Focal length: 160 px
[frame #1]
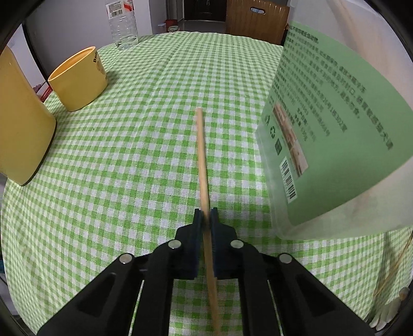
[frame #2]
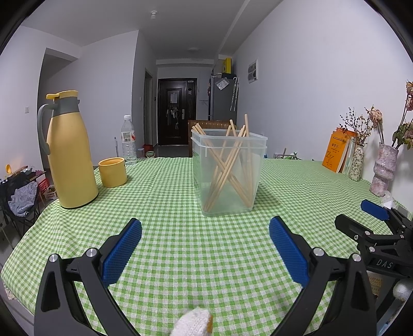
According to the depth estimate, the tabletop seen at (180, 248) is 25.6 centimeters from the camera.
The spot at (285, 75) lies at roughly 128.4 centimeters from the camera.
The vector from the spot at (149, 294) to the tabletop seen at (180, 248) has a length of 10.6 centimeters.
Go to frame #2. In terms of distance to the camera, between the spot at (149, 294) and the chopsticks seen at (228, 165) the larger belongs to the chopsticks seen at (228, 165).
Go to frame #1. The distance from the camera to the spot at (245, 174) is 14.8 centimeters.
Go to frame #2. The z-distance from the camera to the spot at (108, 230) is 27.3 centimeters.
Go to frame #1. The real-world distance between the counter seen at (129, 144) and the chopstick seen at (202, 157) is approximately 8.2 centimeters.
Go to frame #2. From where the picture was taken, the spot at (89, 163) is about 35.9 centimeters away.
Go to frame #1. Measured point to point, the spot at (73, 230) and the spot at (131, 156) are 10.5 centimeters apart.
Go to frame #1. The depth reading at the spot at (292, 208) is 9.4 centimeters.
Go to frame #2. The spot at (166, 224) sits 31.8 centimeters from the camera.
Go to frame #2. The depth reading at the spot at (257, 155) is 31.3 centimeters.
